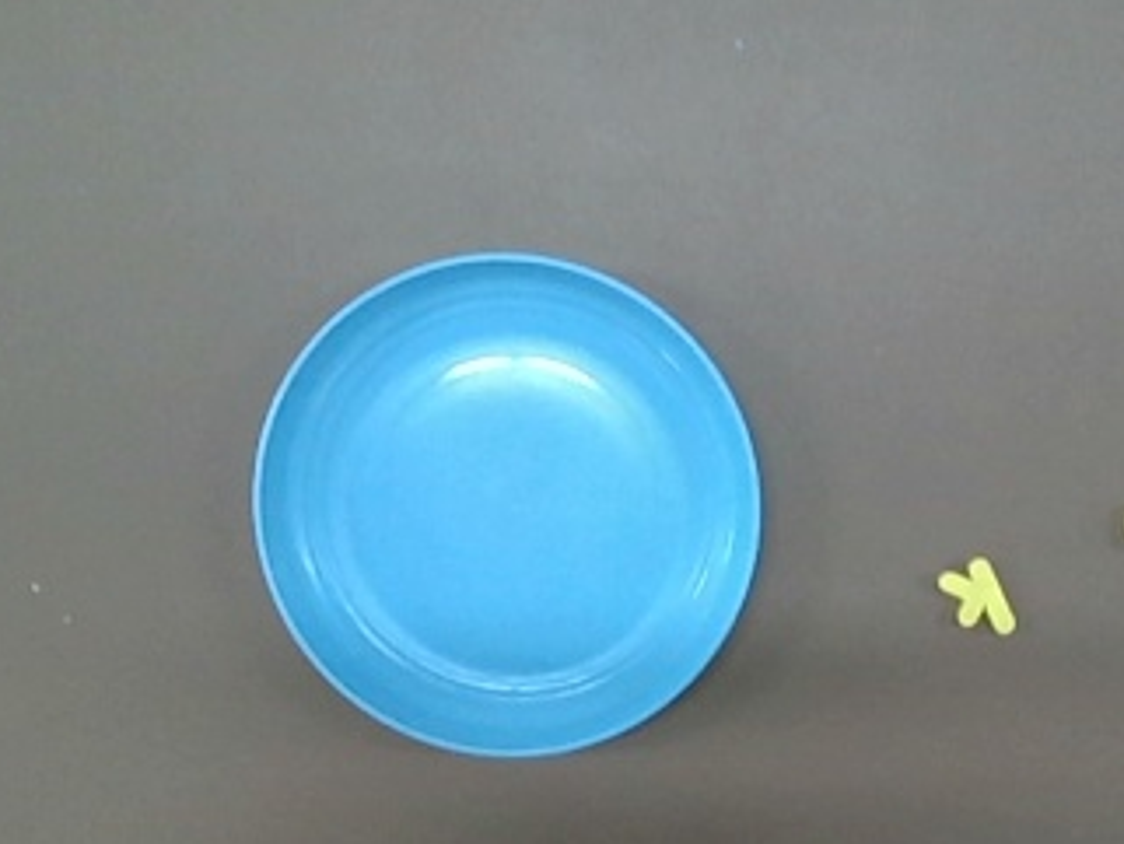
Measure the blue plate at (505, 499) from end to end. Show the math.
True size ≈ 19.6 cm
Opposite edges: (257, 506), (758, 506)
Size in the image = 758 - 257 = 501 px
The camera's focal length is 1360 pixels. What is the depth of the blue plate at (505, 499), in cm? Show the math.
Depth = focal length * true size / size in the image = 1360 * 19.6 / 501 = 53.2 cm
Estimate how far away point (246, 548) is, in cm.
55.6
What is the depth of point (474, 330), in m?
0.533
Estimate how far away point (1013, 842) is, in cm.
57.4
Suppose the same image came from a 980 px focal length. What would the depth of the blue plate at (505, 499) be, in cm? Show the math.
Depth = focal length * true size / size in the image = 980 * 19.6 / 501 = 38.3 cm
